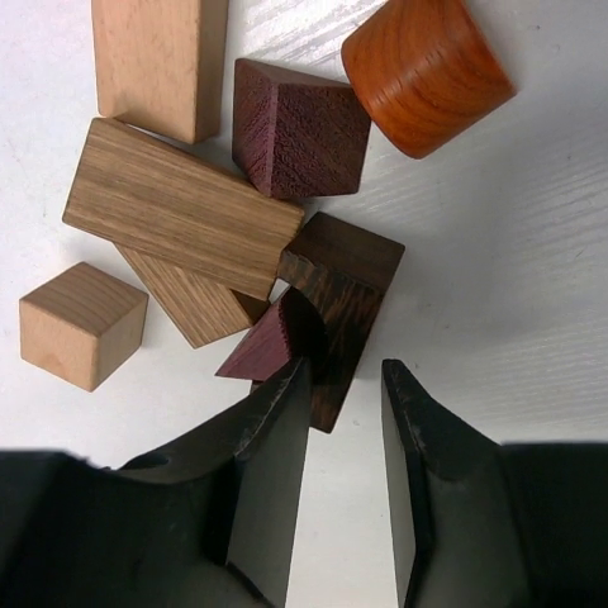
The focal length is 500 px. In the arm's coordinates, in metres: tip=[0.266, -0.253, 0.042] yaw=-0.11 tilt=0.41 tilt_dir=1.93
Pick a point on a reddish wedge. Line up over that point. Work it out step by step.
Reddish wedge: at (272, 345)
Spot straight below the gripper: (347, 367)
Offset right in the image ≈ -0.024 m
Offset up in the image ≈ 0.004 m
Image right, in the arm's axes = (cos(yaw), sin(yaw)) = (cos(-0.11), sin(-0.11)) = (0.994, -0.110)
Image up, in the arm's axes = (-sin(yaw), cos(yaw)) = (0.110, 0.994)
Move = offset right * image right + offset up * image up = -0.024 * (0.994, -0.110) + 0.004 * (0.110, 0.994) = (-0.023, 0.007) m
Goal = tip + move = (0.266, -0.253) + (-0.023, 0.007) = (0.243, -0.246) m
Distance to move = sqrt((-0.023)^2 + 0.007^2) = 0.024 m
Already lined up (within 0.02 m)? 0.024 >= 0.02, so no
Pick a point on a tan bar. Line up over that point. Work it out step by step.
Tan bar: at (174, 209)
Spot straight below the gripper: (347, 367)
Offset right in the image ≈ -0.050 m
Offset up in the image ≈ 0.045 m
Image right, in the arm's axes = (cos(yaw), sin(yaw)) = (cos(-0.11), sin(-0.11)) = (0.994, -0.110)
Image up, in the arm's axes = (-sin(yaw), cos(yaw)) = (0.110, 0.994)
Move = offset right * image right + offset up * image up = -0.050 * (0.994, -0.110) + 0.045 * (0.110, 0.994) = (-0.045, 0.050) m
Goal = tip + move = (0.266, -0.253) + (-0.045, 0.050) = (0.221, -0.203) m
Distance to move = sqrt((-0.045)^2 + 0.050^2) = 0.067 m
Already lined up (within 0.02 m)? 0.067 >= 0.02, so no
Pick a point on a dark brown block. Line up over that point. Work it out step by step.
Dark brown block: at (345, 285)
Spot straight below the gripper: (347, 367)
Offset right in the image ≈ 0.000 m
Offset up in the image ≈ 0.028 m
Image right, in the arm's axes = (cos(yaw), sin(yaw)) = (cos(-0.11), sin(-0.11)) = (0.994, -0.110)
Image up, in the arm's axes = (-sin(yaw), cos(yaw)) = (0.110, 0.994)
Move = offset right * image right + offset up * image up = 0.000 * (0.994, -0.110) + 0.028 * (0.110, 0.994) = (0.003, 0.028) m
Goal = tip + move = (0.266, -0.253) + (0.003, 0.028) = (0.269, -0.225) m
Distance to move = sqrt(0.003^2 + 0.028^2) = 0.028 m
Already lined up (within 0.02 m)? 0.028 >= 0.02, so no
